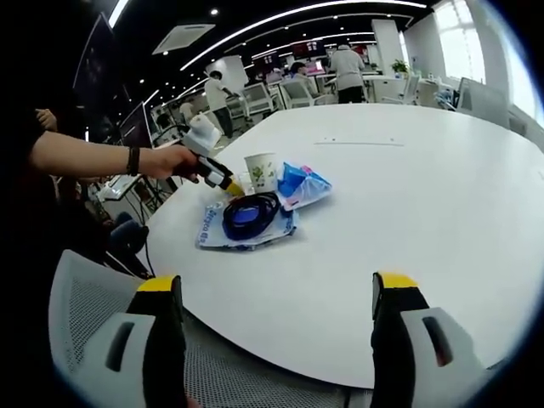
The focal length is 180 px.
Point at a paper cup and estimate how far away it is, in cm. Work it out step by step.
Position in the image: (261, 165)
Edges: (259, 154), (265, 192)
Size in the image = √((265 − 259)² + (192 − 154)²) = 38 px
Actual size ≈ 7.8 cm
Depth = focal length × actual size ÷ size in the image = 180 × 7.8 ÷ 38 = 36.9 cm
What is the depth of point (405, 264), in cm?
18.9
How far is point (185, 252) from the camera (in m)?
0.338
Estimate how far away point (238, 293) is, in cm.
23.7
